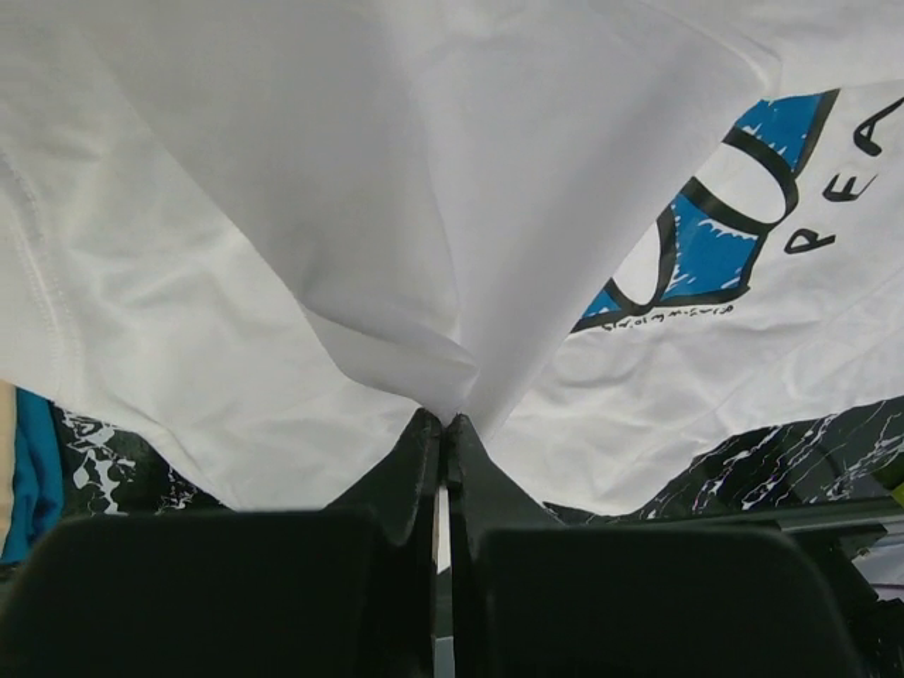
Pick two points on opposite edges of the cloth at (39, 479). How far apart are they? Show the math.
Actual span ≈ 2.0 cm
Edges: (15, 477), (61, 481)
Span in pixels = sqrt((61 - 15)^2 + (481 - 477)^2) = 46 px
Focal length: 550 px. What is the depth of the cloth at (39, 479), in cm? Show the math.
Depth = focal length * actual span / span in pixels = 550 * 2.0 / 46 = 23.9 cm
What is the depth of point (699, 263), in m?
0.270
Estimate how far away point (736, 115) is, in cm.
20.6
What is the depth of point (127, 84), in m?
0.162
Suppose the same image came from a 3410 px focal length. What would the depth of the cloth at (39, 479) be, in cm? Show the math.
Depth = focal length * actual span / span in pixels = 3410 * 2.0 / 46 = 148.3 cm
